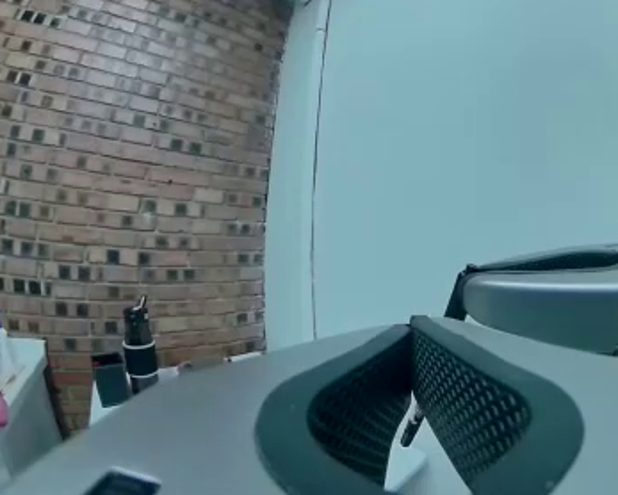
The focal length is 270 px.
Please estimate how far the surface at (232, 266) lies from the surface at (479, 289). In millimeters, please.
1100mm
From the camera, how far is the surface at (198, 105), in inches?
40.0in
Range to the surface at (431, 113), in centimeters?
46.6cm
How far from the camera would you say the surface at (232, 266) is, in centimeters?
114.5cm
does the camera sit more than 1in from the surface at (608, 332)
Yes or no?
yes
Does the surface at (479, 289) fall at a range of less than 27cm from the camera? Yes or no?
yes
